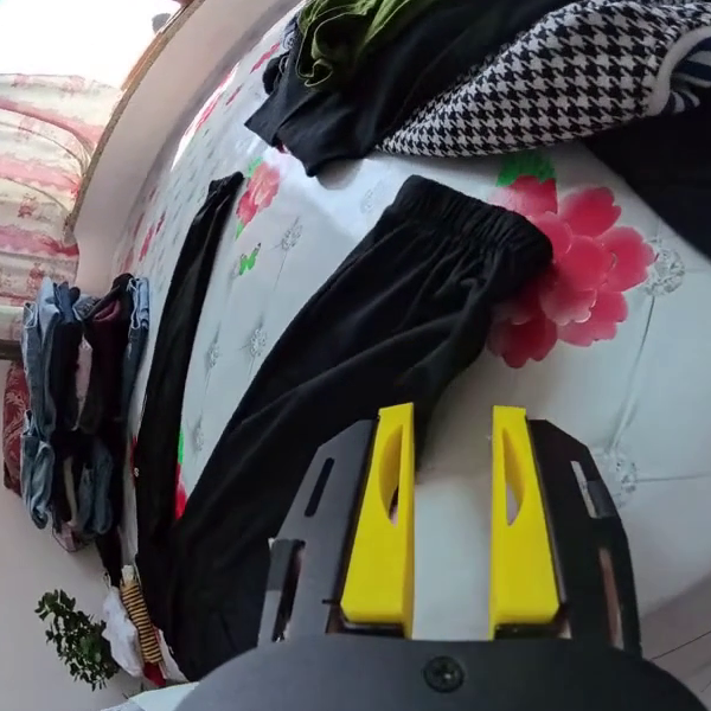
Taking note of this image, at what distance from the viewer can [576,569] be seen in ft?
0.159

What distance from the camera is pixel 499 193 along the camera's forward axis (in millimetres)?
188

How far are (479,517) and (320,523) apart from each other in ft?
0.383

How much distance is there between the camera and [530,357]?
0.155 metres

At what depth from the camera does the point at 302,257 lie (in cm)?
31.1

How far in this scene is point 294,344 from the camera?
0.869 feet

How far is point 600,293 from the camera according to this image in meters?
0.137

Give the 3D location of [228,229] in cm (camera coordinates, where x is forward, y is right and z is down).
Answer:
(46.8, -18.9, -18.5)

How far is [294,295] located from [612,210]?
0.830ft

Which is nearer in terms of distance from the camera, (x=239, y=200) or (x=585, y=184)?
(x=585, y=184)

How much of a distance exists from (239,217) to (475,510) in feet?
1.507

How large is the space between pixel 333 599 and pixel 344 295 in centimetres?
20.7

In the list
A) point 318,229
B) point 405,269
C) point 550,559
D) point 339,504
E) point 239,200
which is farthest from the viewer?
point 239,200

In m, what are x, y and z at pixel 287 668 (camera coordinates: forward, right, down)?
(0.040, -0.015, 0.050)

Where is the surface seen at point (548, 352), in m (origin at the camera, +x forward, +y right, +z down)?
(0.149, 0.096, -0.004)

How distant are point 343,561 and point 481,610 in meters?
0.137

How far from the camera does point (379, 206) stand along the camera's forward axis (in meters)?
0.257

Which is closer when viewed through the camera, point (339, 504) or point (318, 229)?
point (339, 504)

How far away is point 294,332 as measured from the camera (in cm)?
26.4

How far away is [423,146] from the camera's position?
0.709 feet

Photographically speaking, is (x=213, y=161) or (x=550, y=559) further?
(x=213, y=161)

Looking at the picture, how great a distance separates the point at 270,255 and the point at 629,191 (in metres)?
0.322

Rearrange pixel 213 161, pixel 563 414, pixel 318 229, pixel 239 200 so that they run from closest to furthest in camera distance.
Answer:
pixel 563 414 < pixel 318 229 < pixel 239 200 < pixel 213 161
